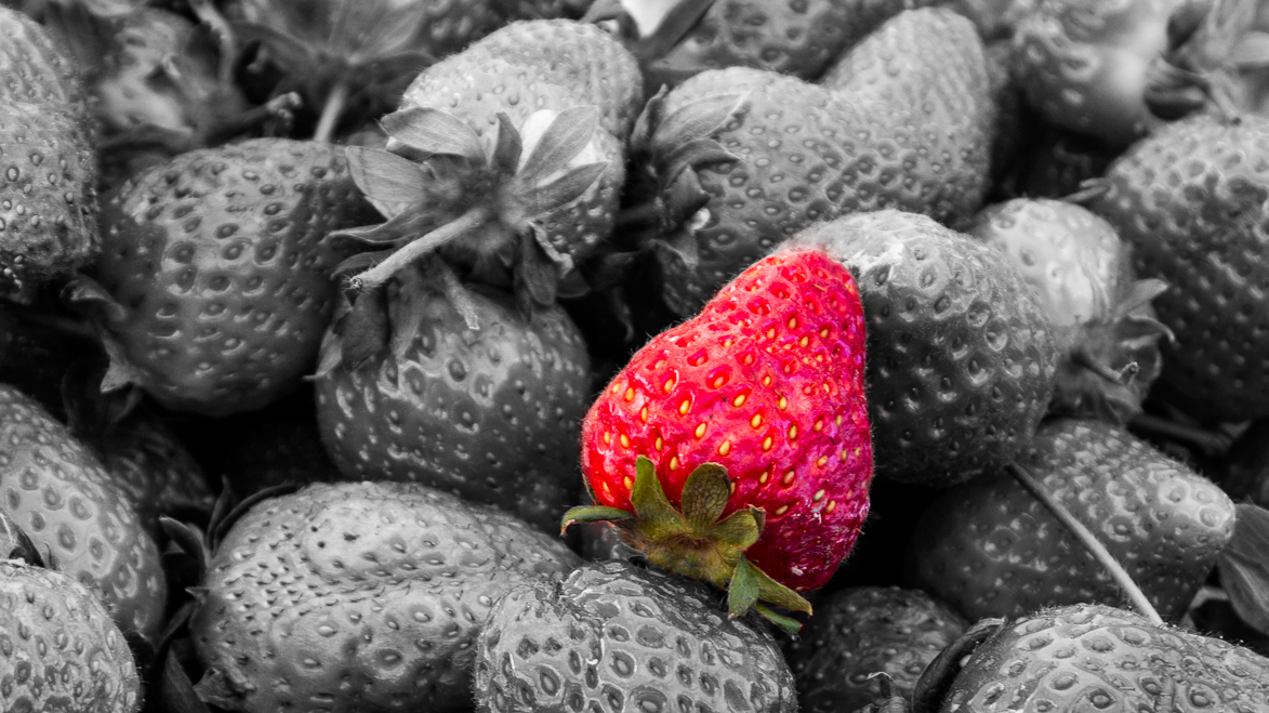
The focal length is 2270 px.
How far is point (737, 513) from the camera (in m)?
0.25
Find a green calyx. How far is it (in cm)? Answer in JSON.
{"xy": [700, 540], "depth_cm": 25.7}
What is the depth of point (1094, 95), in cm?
34.3
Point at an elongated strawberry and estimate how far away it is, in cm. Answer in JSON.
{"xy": [747, 436], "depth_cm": 25.1}
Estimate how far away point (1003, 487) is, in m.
0.30
